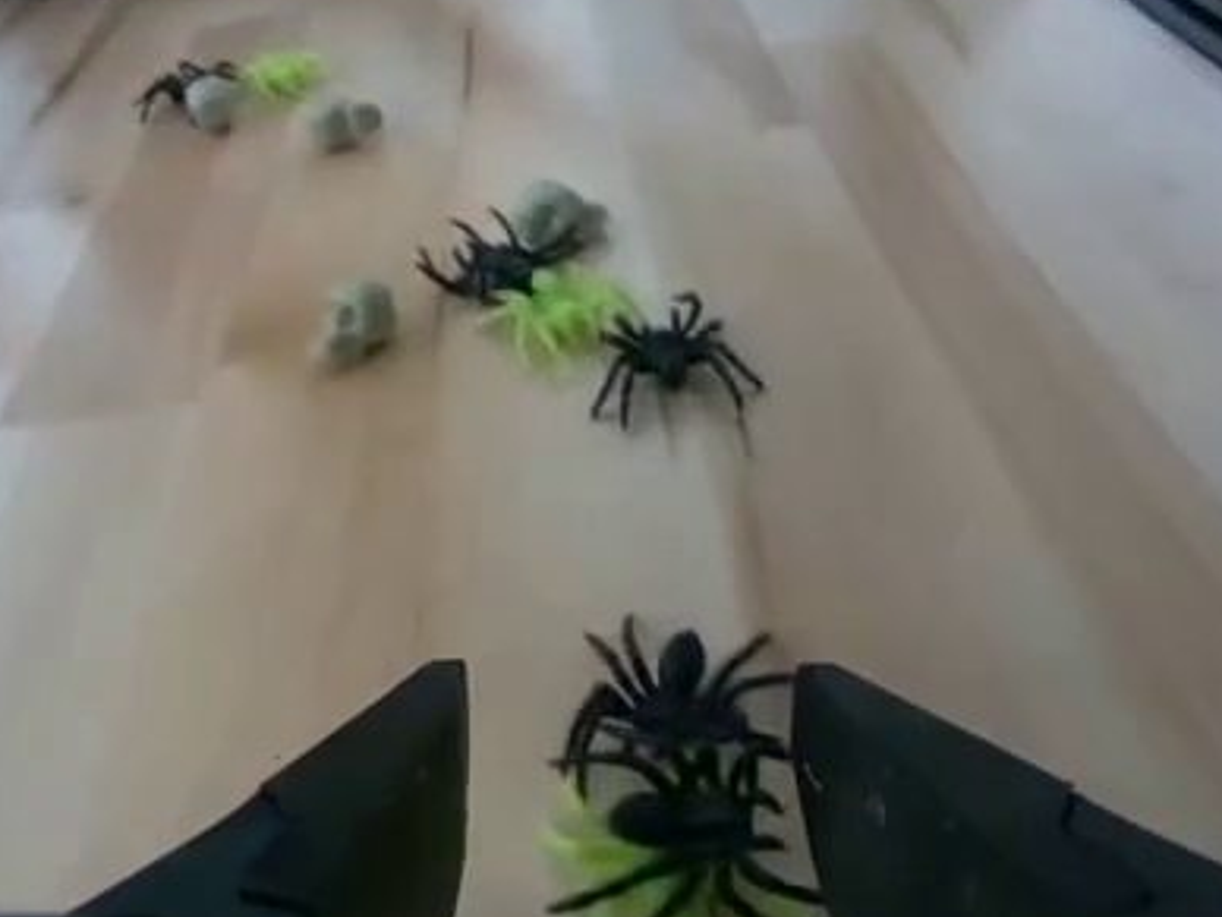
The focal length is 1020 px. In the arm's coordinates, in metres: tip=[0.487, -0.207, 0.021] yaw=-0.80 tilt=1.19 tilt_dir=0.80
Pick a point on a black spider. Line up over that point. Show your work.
Black spider: pixel (492, 266)
Going straight down, the gripper lands at: (638, 777)
Gap right in the image ≈ -0.021 m
Gap up in the image ≈ 0.123 m
Image right, in the arm's axes = (cos(yaw), sin(yaw)) = (cos(-0.80), sin(-0.80)) = (0.697, -0.717)
Image up, in the arm's axes = (-sin(yaw), cos(yaw)) = (0.717, 0.697)
Move = gap right · image right + gap up · image up = -0.021 · (0.697, -0.717) + 0.123 · (0.717, 0.697) = (0.074, 0.101) m
New position = tip + move = (0.487, -0.207) + (0.074, 0.101) = (0.561, -0.106) m
Length of the move = √(0.074² + 0.101²) = 0.125 m
Already lined up (within 0.02 m)? 0.125 ≥ 0.02, so no
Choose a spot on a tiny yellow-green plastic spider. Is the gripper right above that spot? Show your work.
Tiny yellow-green plastic spider: pixel (555, 316)
Going straight down, the gripper lands at: (638, 777)
Gap right in the image ≈ -0.009 m
Gap up in the image ≈ 0.102 m
Image right, in the arm's axes = (cos(yaw), sin(yaw)) = (cos(-0.80), sin(-0.80)) = (0.697, -0.717)
Image up, in the arm's axes = (-sin(yaw), cos(yaw)) = (0.717, 0.697)
Move = gap right · image right + gap up · image up = -0.009 · (0.697, -0.717) + 0.102 · (0.717, 0.697) = (0.067, 0.078) m
New position = tip + move = (0.487, -0.207) + (0.067, 0.078) = (0.554, -0.129) m
Length of the move = √(0.067² + 0.078²) = 0.103 m
Lined up (within 0.02 m)? 0.103 ≥ 0.02, so no
